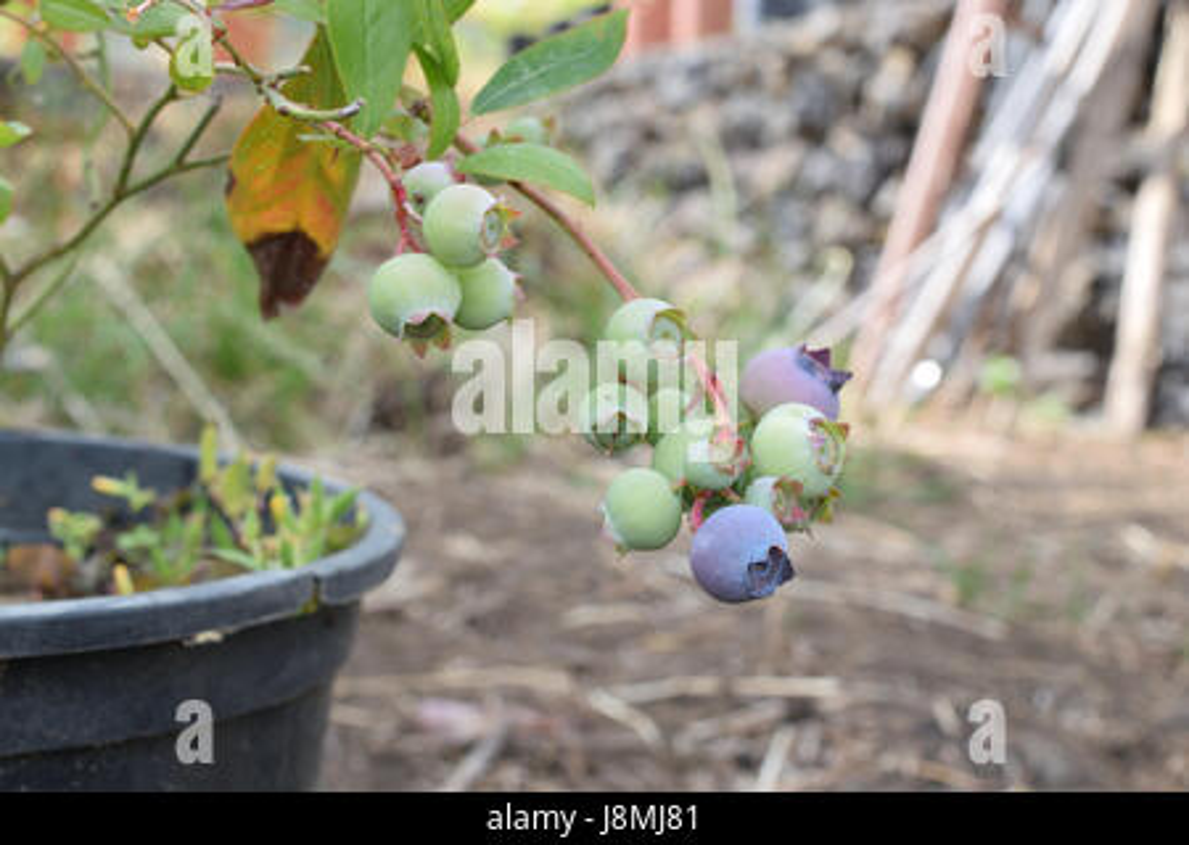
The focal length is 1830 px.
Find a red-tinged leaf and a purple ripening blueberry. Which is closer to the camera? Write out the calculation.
Red-tinged leaf: pixel (291, 188), depth: about 30.6 cm
Purple ripening blueberry: pixel (793, 378), depth: about 23.7 cm
Depths: 23.7 < 30.6
Answer: purple ripening blueberry
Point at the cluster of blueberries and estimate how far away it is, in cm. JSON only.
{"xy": [643, 397], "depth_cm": 23.6}
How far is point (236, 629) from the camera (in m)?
0.320
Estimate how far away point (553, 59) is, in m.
0.255
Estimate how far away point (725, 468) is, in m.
0.226
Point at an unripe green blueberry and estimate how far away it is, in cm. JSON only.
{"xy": [799, 447], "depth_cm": 22.4}
